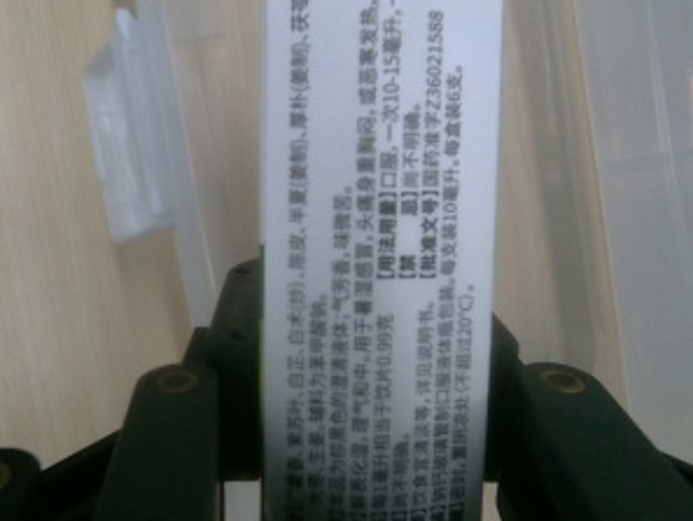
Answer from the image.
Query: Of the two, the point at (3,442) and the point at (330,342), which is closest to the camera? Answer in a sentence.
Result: The point at (330,342) is in front.
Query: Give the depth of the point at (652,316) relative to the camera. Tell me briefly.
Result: 28.7 centimeters or so.
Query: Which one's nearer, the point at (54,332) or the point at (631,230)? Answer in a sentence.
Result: Pretty sure it's the point at (54,332).
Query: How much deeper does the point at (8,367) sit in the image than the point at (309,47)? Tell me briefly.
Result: Around 17.1 centimeters deeper.
